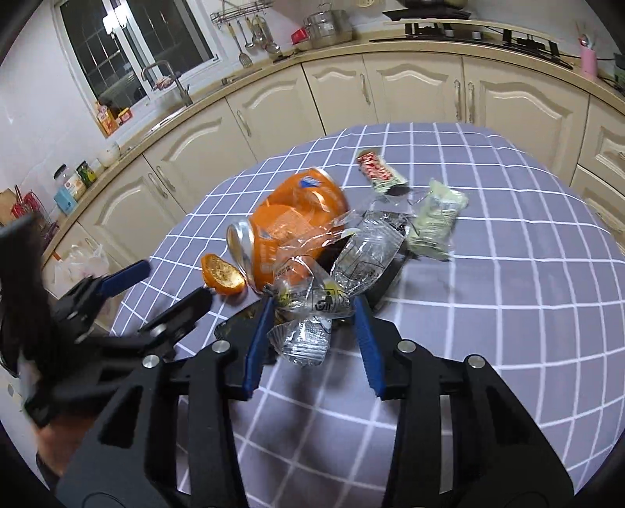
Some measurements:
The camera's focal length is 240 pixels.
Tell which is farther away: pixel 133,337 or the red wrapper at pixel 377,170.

The red wrapper at pixel 377,170

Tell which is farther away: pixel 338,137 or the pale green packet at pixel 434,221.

Pixel 338,137

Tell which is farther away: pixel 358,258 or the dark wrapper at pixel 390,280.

The dark wrapper at pixel 390,280

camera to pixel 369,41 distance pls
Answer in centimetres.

71.3 cm

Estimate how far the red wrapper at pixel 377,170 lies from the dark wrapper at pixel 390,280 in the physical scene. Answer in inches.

4.8 in

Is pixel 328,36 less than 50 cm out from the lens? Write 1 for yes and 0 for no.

0

